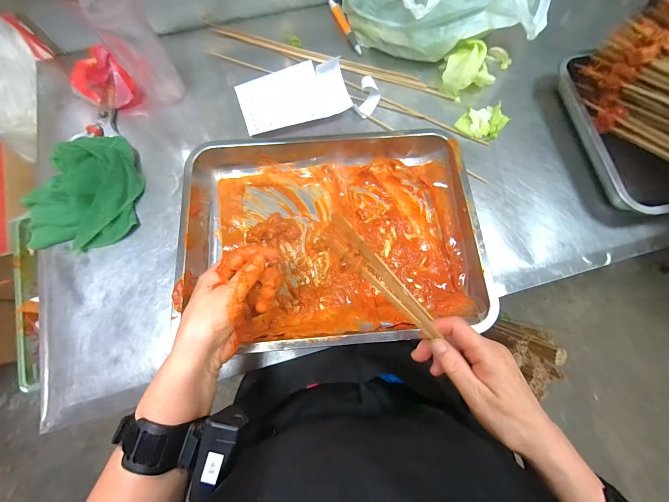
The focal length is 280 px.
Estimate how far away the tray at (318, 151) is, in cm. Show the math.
Opposite edges: (177, 242), (485, 242)
Real size: about 43.1 cm
Apparent size = 485 - 177 = 308 px
Distance = focal length * real size / apparent size = 280 * 43.1 / 308 = 39.2 cm
